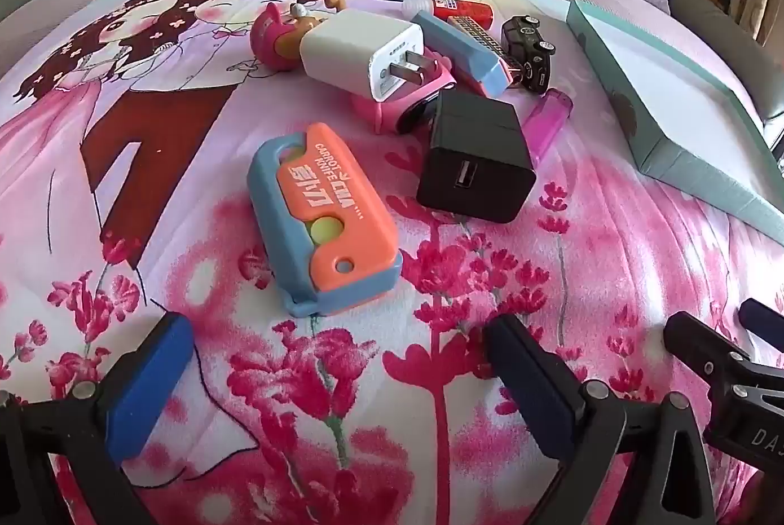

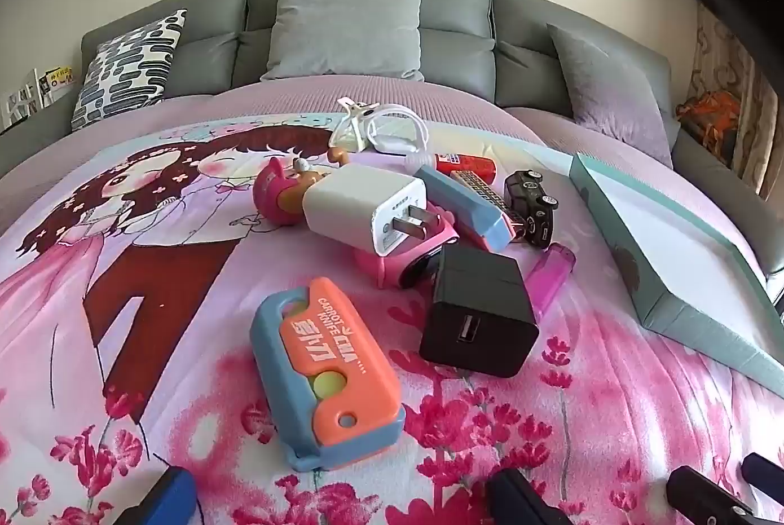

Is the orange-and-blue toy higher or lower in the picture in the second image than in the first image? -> Lower.
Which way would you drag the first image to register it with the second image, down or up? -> Down.
